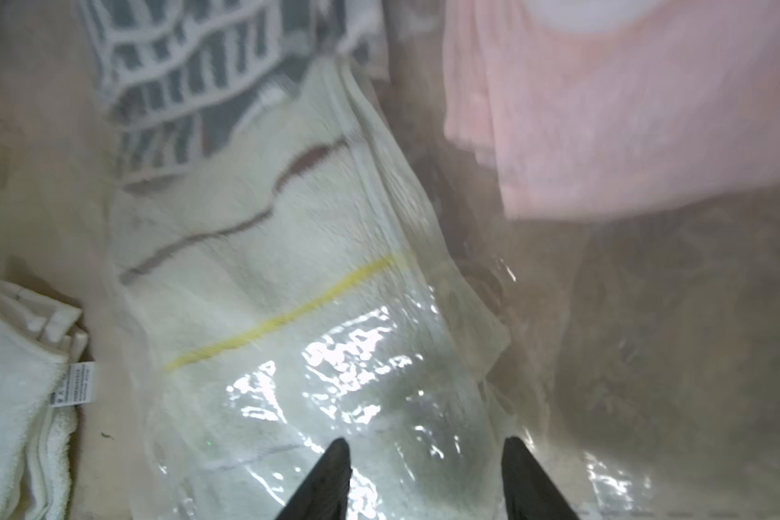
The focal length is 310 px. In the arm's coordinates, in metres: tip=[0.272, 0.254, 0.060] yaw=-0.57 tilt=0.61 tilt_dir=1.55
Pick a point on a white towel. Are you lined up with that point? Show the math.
White towel: pixel (319, 327)
Spot straight below the gripper: (463, 403)
Error right in the image ≈ -0.044 m
Error up in the image ≈ 0.034 m
Image right, in the arm's axes = (cos(yaw), sin(yaw)) = (cos(-0.57), sin(-0.57)) = (0.842, -0.540)
Image up, in the arm's axes = (-sin(yaw), cos(yaw)) = (0.540, 0.842)
Move = error right × image right + error up × image up = -0.044 × (0.842, -0.540) + 0.034 × (0.540, 0.842) = (-0.019, 0.052) m
Target = tip + move = (0.272, 0.254) + (-0.019, 0.052) = (0.253, 0.306) m
Distance to move = √((-0.019)² + 0.052²) = 0.055 m
Lined up (within 0.02 m)? 0.055 ≥ 0.02, so no
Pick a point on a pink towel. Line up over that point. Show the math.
Pink towel: pixel (706, 101)
Spot straight below the gripper: (463, 403)
Error right in the image ≈ 0.079 m
Error up in the image ≈ 0.099 m
Image right, in the arm's axes = (cos(yaw), sin(yaw)) = (cos(-0.57), sin(-0.57)) = (0.842, -0.540)
Image up, in the arm's axes = (-sin(yaw), cos(yaw)) = (0.540, 0.842)
Move = error right × image right + error up × image up = 0.079 × (0.842, -0.540) + 0.099 × (0.540, 0.842) = (0.120, 0.041) m
Target = tip + move = (0.272, 0.254) + (0.120, 0.041) = (0.392, 0.295) m
Distance to move = √(0.120² + 0.041²) = 0.127 m
Lined up to begin with (within 0.02 m)? 0.127 ≥ 0.02, so no
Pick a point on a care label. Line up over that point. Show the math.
Care label: pixel (75, 389)
Spot straight below the gripper: (463, 403)
Error right in the image ≈ -0.289 m
Error up in the image ≈ -0.021 m, after correcting for the viewing angle (in raw pixels, the point is above the landing spot)
Image right, in the arm's axes = (cos(yaw), sin(yaw)) = (cos(-0.57), sin(-0.57)) = (0.842, -0.540)
Image up, in the arm's axes = (-sin(yaw), cos(yaw)) = (0.540, 0.842)
Move = error right × image right + error up × image up = -0.289 × (0.842, -0.540) + (-0.021) × (0.540, 0.842) = (-0.255, 0.138) m
Target = tip + move = (0.272, 0.254) + (-0.255, 0.138) = (0.017, 0.392) m
Distance to move = √((-0.255)² + 0.138²) = 0.290 m
Lined up to begin with (within 0.02 m)? 0.290 ≥ 0.02, so no
